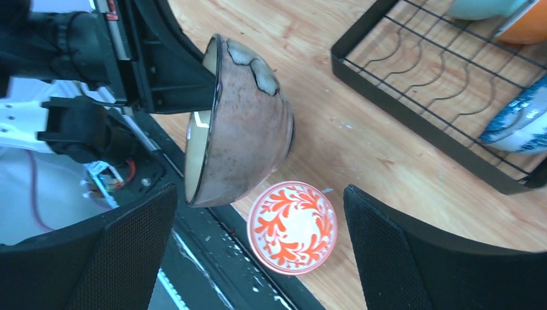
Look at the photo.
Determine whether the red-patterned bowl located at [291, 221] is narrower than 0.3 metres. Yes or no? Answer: Yes
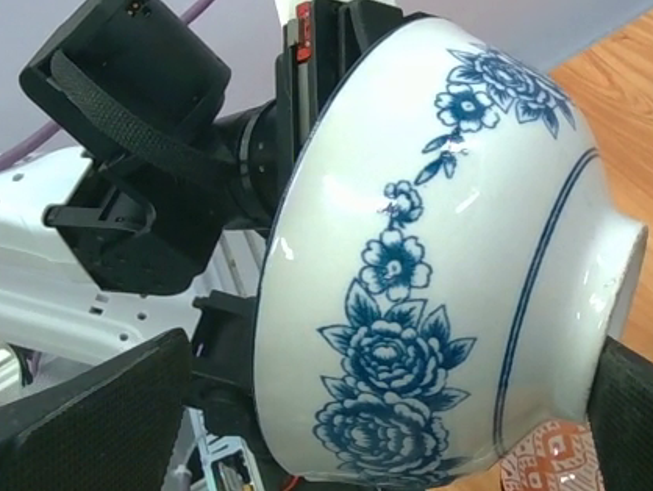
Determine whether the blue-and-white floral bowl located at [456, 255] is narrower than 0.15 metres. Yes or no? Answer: Yes
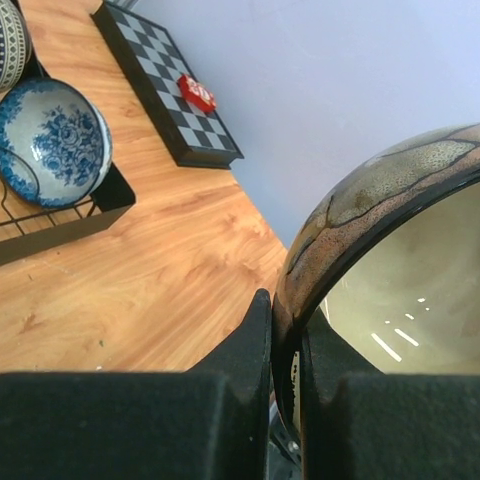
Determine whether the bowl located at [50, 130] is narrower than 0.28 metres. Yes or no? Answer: Yes
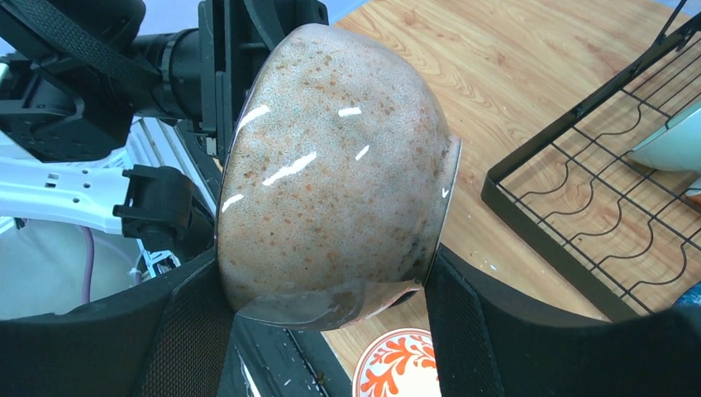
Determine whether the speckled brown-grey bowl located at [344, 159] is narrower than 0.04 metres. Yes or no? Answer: No
